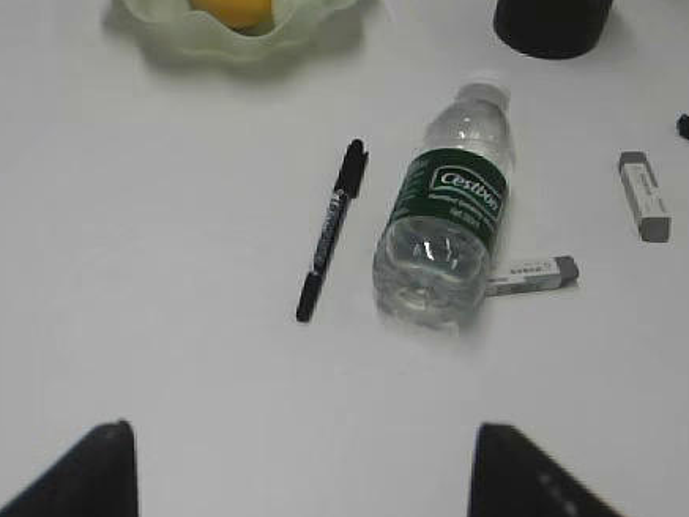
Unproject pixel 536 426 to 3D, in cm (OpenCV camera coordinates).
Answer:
(9.4, 8.2, 38.8)

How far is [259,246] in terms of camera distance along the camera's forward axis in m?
0.451

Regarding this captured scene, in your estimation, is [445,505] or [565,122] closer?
[445,505]

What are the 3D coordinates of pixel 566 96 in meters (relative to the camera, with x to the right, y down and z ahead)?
(0.151, -0.111, 0.550)

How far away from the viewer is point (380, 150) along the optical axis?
507 mm

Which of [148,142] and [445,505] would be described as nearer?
[445,505]

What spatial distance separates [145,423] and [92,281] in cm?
9.7

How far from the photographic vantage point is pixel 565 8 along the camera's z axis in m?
0.547

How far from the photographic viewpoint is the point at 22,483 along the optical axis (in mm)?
352

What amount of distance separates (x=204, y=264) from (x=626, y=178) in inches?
10.30

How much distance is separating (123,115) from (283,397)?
0.243 metres

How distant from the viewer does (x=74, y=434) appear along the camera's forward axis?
36.9 centimetres

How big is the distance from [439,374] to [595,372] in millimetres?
79

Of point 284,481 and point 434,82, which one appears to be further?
point 434,82

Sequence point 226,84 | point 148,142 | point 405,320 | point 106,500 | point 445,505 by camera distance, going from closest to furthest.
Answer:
point 106,500 < point 445,505 < point 405,320 < point 148,142 < point 226,84

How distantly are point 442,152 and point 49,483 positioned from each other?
0.356 metres

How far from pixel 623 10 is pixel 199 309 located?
414mm

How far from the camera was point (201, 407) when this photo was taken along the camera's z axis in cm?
38.3

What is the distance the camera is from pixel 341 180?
0.477m

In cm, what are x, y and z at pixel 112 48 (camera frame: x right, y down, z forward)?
(-17.0, -15.5, 56.4)

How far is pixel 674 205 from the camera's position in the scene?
0.488 m

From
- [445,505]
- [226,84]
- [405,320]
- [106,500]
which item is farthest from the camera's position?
[226,84]

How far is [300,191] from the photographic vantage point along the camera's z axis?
0.480m
